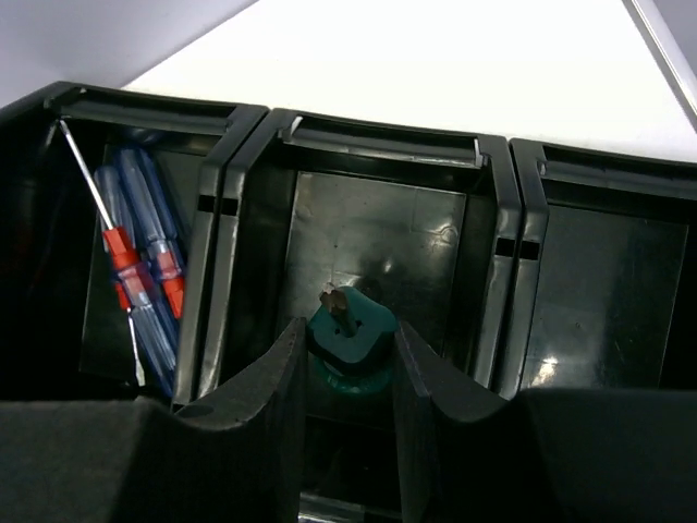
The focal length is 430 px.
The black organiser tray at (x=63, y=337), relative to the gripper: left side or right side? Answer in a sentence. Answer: To reach the black organiser tray at (x=63, y=337), the hand has to go left.
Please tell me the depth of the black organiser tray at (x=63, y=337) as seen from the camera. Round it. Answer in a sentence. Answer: From the viewpoint of this photo, the black organiser tray at (x=63, y=337) is 0.25 m away.
